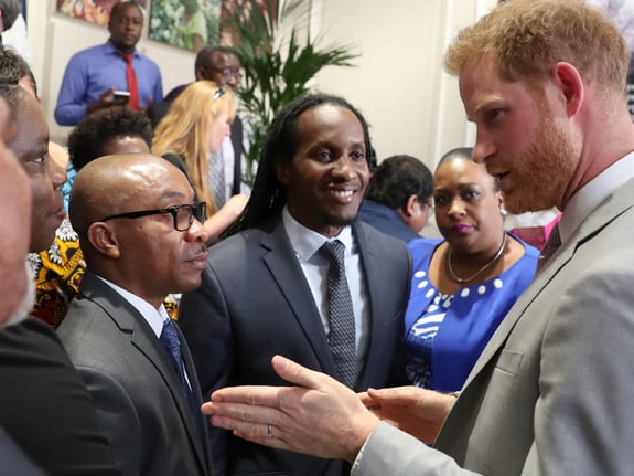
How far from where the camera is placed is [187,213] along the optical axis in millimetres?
2294

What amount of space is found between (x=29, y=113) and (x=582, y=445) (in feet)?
4.23

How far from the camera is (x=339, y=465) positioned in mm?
2638

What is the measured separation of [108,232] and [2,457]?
1.59 metres

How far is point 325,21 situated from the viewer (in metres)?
9.84

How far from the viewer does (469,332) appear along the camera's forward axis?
2.84m

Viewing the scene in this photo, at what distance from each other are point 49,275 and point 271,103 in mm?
4617

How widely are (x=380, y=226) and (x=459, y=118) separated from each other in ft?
17.0

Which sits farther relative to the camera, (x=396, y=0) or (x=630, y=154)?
(x=396, y=0)

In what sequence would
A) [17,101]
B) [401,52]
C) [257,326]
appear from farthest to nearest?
[401,52], [257,326], [17,101]

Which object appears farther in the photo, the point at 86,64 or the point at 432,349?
the point at 86,64

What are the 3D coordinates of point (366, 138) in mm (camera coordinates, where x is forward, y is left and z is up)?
(2924, -151, 304)

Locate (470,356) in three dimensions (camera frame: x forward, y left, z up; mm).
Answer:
(2788, -444, -343)

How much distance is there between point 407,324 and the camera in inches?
117

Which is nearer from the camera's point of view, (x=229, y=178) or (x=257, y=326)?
(x=257, y=326)

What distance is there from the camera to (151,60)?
748 cm

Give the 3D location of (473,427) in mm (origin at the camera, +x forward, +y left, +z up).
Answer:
(1534, -250, -304)

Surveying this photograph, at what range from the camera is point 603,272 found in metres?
1.32

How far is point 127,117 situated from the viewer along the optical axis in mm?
3363

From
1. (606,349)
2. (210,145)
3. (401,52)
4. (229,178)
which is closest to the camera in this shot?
(606,349)

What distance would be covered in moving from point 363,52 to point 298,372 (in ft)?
27.5

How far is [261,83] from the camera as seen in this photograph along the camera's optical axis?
6960 millimetres

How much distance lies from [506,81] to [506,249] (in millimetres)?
1688
